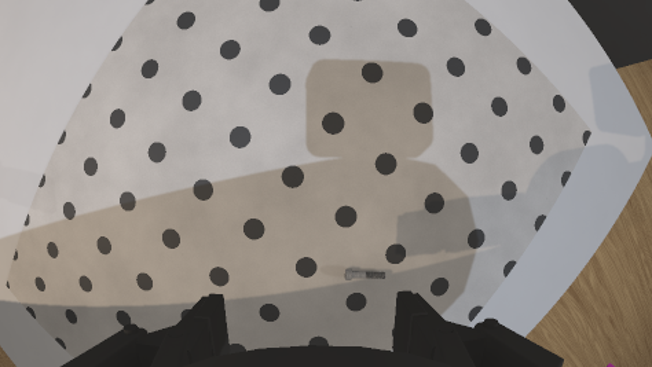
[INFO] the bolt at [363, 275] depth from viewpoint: 212 mm
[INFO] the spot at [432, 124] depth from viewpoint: 213 mm
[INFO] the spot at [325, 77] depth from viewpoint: 209 mm
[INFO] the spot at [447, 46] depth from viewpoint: 210 mm
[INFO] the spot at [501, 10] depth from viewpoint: 211 mm
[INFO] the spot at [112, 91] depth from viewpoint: 204 mm
